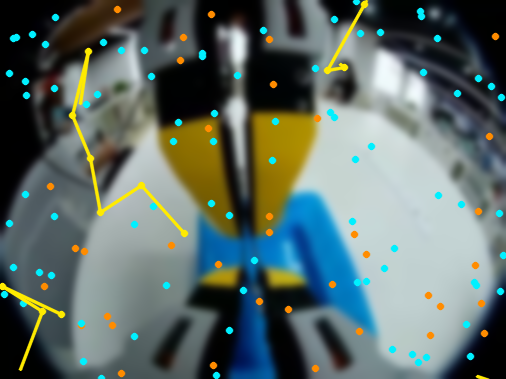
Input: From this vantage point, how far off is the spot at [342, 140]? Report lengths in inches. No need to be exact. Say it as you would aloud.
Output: fifteen inches
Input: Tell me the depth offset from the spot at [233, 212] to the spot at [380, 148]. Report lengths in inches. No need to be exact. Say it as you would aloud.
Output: thirteen inches
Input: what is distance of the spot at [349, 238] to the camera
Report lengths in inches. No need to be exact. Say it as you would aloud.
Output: seven inches
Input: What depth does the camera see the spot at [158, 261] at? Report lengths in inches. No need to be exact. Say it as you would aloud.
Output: six inches
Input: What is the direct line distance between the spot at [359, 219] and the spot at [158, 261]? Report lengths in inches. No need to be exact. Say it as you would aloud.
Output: eleven inches
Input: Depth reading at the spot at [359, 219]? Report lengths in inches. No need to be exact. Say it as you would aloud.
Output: eight inches
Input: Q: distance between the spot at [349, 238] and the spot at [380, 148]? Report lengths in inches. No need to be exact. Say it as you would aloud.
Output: fifteen inches
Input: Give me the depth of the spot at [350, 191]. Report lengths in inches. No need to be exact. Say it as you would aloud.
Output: ten inches
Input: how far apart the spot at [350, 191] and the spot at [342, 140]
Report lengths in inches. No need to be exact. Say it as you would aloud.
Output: eight inches
